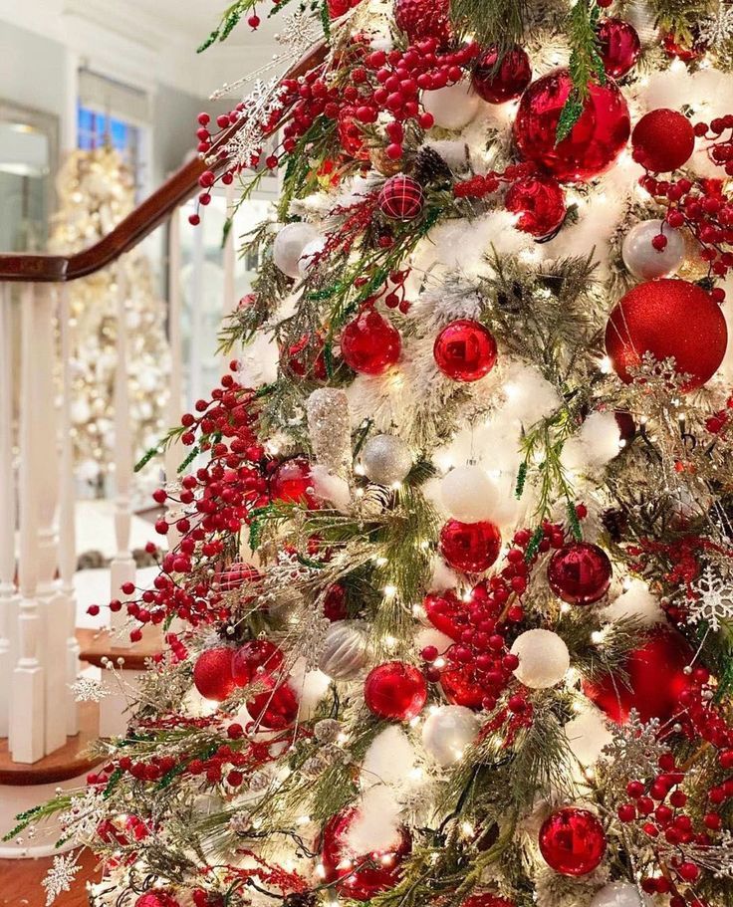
The scene depth at the white ornament ball located at 648,254 is 1.8 m.
